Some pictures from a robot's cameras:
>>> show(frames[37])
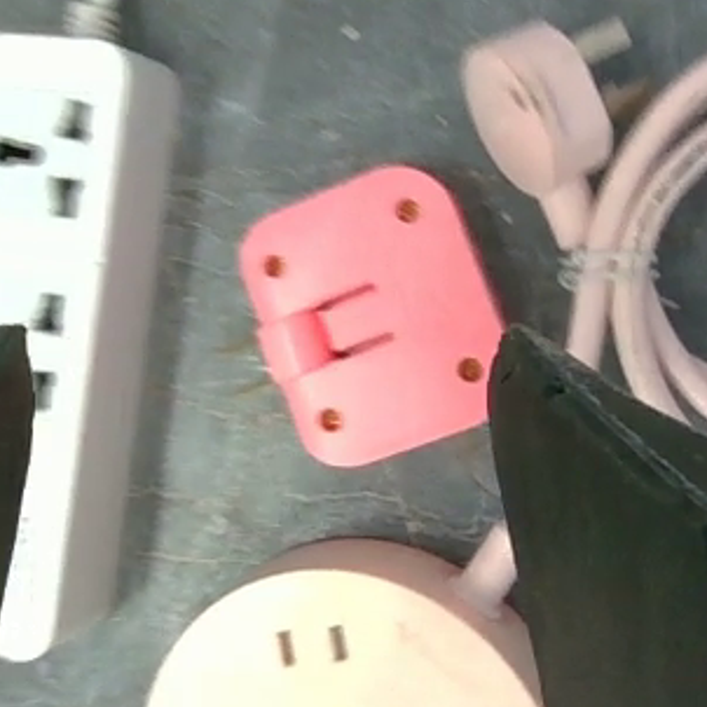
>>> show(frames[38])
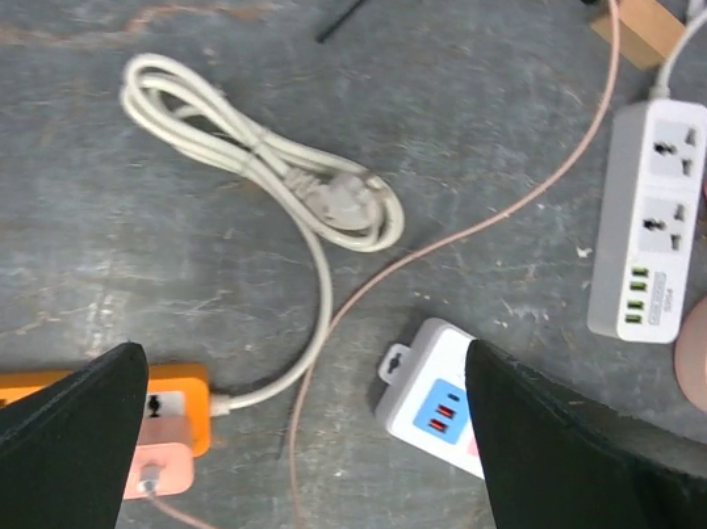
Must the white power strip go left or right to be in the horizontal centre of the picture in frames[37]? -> right
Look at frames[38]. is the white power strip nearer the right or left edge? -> right
